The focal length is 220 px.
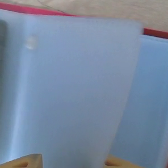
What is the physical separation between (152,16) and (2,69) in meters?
0.073

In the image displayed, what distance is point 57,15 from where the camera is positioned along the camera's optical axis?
4.07 inches

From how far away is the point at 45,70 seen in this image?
10.5 cm

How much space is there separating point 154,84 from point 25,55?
60 millimetres

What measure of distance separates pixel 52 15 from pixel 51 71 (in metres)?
0.026

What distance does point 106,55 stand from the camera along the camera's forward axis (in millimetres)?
101

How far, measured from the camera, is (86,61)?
102 millimetres

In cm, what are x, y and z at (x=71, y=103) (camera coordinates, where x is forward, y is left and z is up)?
(10.2, 0.6, -0.9)

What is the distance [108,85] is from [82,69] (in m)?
0.014

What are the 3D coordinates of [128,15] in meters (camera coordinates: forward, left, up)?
(0.104, -0.020, 0.032)

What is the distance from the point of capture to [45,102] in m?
0.106

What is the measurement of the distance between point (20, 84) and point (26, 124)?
0.77 inches

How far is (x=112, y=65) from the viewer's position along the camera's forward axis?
10.1 centimetres

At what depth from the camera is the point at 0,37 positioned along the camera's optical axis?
0.099 m

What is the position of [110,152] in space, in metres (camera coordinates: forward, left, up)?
(0.111, -0.013, -0.034)

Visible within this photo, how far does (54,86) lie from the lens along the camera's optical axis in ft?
0.344

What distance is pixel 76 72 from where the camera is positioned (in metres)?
0.102
